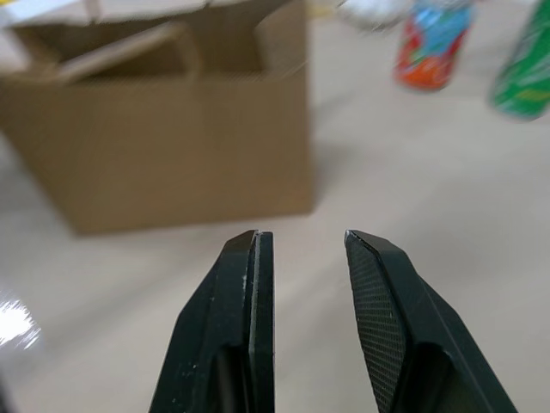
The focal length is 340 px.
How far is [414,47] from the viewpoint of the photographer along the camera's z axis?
1.174ft

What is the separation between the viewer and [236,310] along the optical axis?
0.062 meters

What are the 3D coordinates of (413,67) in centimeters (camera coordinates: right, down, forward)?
(15.8, -15.2, 36.8)

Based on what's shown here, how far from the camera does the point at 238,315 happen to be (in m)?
0.061

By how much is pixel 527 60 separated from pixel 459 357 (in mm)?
369

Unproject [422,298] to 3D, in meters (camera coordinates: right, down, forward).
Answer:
(0.029, 0.018, 0.065)

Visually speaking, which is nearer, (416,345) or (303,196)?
(416,345)

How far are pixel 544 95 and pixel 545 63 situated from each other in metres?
0.035

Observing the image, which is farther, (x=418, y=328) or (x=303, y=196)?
(x=303, y=196)

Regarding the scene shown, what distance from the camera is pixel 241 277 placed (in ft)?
0.226

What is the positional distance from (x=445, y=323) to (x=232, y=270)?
42 millimetres

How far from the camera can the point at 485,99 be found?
0.374m

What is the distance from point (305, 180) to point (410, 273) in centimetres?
19.4

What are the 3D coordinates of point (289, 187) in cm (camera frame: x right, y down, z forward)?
(1.5, -1.5, 26.3)

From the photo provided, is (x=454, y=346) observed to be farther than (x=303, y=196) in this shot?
No

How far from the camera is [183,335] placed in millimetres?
61

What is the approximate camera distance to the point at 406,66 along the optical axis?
37.5 cm

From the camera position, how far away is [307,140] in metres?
0.235

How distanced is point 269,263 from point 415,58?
14.49 inches

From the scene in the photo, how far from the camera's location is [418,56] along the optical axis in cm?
35.9

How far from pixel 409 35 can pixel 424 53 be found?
0.025 meters
